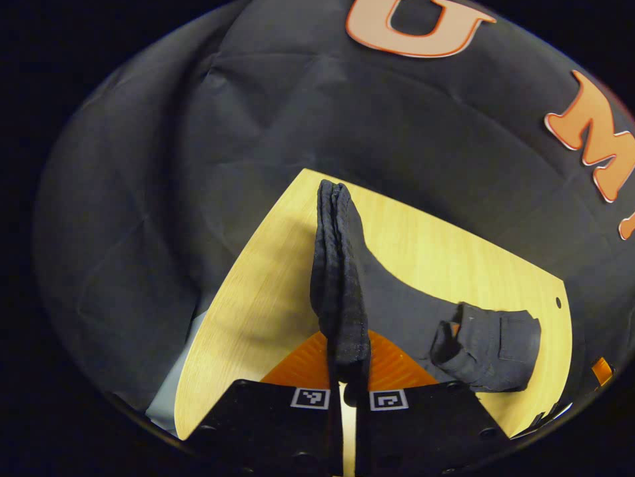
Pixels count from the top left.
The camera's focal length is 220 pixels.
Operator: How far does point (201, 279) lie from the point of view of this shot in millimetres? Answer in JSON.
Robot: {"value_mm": 725}
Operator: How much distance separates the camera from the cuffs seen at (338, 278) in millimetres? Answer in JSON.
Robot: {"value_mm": 169}
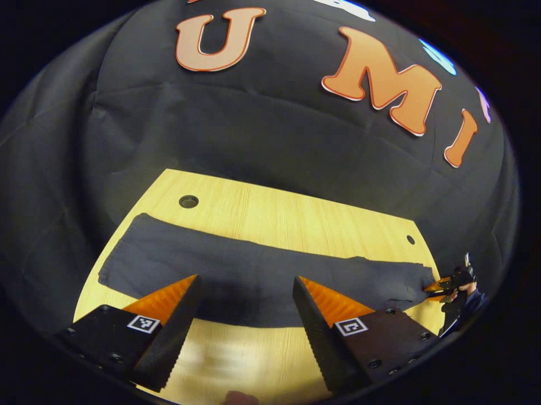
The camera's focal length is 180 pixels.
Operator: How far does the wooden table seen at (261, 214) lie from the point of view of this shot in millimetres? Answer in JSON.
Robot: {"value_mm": 509}
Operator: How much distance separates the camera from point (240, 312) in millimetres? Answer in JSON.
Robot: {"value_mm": 268}
